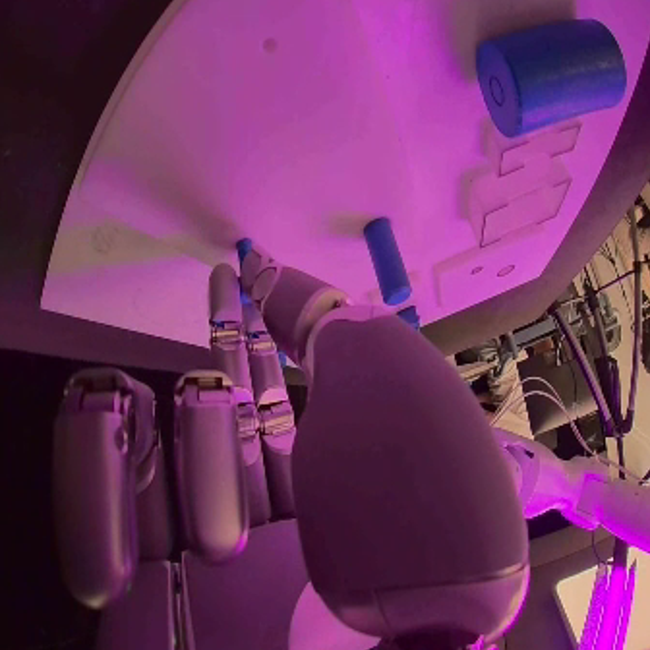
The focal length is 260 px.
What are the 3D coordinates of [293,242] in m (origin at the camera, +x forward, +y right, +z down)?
(0.158, -0.019, -0.041)

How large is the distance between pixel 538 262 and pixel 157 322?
41.8cm

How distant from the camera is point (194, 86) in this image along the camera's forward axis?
0.070 meters

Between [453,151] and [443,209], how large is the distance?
4.3cm

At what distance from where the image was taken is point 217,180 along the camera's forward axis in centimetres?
10.6

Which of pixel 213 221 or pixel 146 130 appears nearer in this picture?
pixel 146 130

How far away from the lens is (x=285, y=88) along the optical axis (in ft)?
0.271

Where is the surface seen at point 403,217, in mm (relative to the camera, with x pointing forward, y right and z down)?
(163, 51, -57)

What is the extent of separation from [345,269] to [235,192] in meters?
0.103

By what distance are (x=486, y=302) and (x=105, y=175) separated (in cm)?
43.8

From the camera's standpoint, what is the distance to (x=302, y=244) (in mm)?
163

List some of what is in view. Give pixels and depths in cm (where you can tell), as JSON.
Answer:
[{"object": "lone peg", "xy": [384, 262], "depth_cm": 13.8}, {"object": "small blue peg", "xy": [242, 252]}]

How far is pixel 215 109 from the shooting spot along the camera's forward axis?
8.0cm

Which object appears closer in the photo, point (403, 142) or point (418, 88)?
point (418, 88)

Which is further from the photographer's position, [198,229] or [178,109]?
[198,229]

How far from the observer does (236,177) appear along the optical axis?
0.109 meters

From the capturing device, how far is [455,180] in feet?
0.464

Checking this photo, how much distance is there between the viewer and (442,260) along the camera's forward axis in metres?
0.218
